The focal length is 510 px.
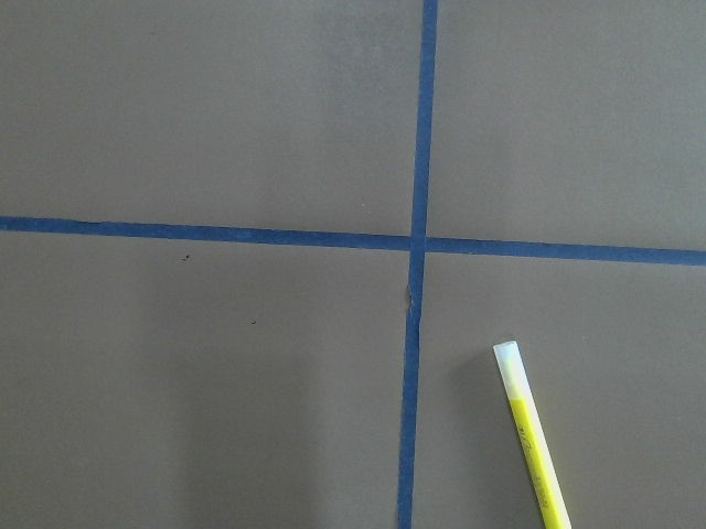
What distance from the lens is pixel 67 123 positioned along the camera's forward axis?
0.359 m

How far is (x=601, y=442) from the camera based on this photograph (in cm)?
34.4

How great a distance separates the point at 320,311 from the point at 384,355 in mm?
53

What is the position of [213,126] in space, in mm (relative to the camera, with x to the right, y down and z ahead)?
(-99, -96, 357)

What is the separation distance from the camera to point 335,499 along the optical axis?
1.133ft

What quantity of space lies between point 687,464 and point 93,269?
0.428 m

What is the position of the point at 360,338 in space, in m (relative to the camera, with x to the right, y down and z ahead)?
(0.004, 0.052, 0.350)

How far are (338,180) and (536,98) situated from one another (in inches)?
5.88

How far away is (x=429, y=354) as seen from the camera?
0.349 m

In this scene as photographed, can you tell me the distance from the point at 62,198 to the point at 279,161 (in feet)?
0.507

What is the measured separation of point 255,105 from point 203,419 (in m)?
0.221

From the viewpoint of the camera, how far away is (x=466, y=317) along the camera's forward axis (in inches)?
13.75

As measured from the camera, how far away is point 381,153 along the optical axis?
0.355 m

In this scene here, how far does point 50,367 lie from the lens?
352 mm

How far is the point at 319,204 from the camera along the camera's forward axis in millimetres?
354

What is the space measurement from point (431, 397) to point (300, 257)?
0.131 meters

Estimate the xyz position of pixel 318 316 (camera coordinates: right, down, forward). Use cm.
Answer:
(-2.5, 3.7, 35.1)

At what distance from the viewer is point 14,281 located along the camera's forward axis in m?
0.355
